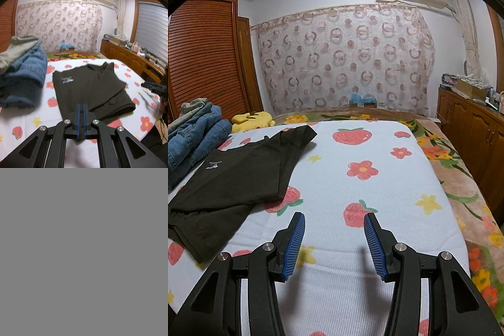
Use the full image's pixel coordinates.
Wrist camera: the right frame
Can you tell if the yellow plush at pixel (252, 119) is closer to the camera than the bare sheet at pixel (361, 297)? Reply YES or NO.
NO
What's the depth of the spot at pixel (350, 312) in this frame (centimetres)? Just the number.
9.3
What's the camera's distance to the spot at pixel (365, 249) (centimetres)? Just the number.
14.4
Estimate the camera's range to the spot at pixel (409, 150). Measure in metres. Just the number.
0.284
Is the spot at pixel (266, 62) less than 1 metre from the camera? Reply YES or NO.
NO
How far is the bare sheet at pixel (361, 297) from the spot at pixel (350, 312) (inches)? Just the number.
0.7
